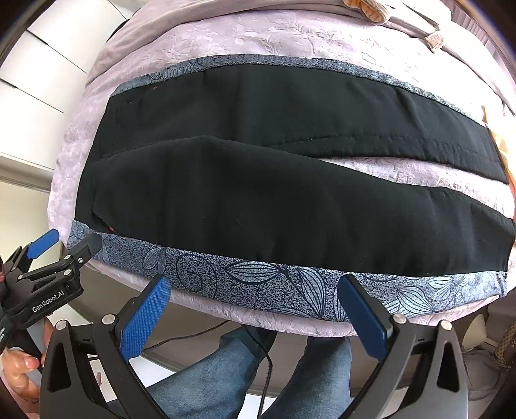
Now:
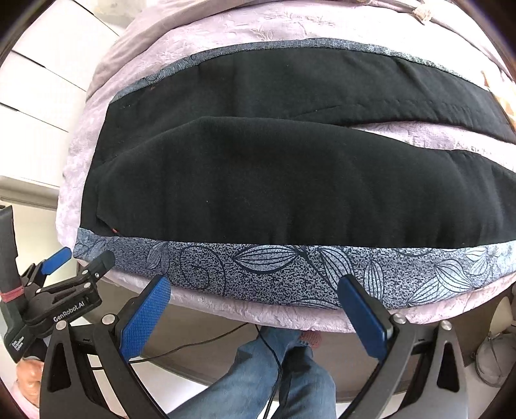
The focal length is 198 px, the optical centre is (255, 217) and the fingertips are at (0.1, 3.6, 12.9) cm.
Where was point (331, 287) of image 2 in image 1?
[305, 300]
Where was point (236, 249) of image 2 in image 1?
[228, 262]
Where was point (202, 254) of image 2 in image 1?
[198, 262]
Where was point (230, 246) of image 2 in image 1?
[223, 258]
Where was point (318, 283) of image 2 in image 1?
[295, 296]
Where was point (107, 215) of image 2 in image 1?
[104, 213]
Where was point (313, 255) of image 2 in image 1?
[292, 273]
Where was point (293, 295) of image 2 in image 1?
[273, 303]
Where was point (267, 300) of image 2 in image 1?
[251, 305]
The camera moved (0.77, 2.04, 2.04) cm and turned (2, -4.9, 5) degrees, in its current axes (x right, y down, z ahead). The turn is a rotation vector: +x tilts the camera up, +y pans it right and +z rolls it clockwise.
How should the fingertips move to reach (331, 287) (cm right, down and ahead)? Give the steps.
Same point in image 1: (305, 300)
Lens distortion: too large to triangulate
Depth ≈ 11.4 cm
Right of the camera ≈ 4.9 cm
Down from the camera ≈ 4.4 cm
From the fingertips = (right, down, depth) - fingertips = (4.9, 4.4, 11.4) - (0.1, 3.6, 12.9) = (4.8, 0.8, -1.5) cm
Between the fingers? maybe
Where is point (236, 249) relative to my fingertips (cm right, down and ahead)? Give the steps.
Same point in image 1: (228, 262)
Lens distortion: small
Without the rotation = (228, 262) rotated by (-2, 4.9, -5) degrees = (249, 270)
Shift in y = 270 - 249 = 21 px
Pixels from centre = 270 - 217 = 53 px
Depth = (focal length * move down - pixels from centre * move ahead) / shift = (198 * 2.04 - 53 * 2.04) / 21 = (403.92 - 108.12) / 21 = 295.8 / 21 = 14.1 cm
Right of the camera = (x - centre x) * depth / focal length = (236 - 255) * 14.1 / 198 = -1.4 cm
Down from the camera = (y - centre y) * depth / focal length = (249 - 217) * 14.1 / 198 = 2.3 cm
From the fingertips = (right, down, depth) - fingertips = (-1.4, 2.3, 14.1) - (0.1, 3.6, 12.9) = (-1.5, -1.3, 1.2) cm
Between the fingers? maybe
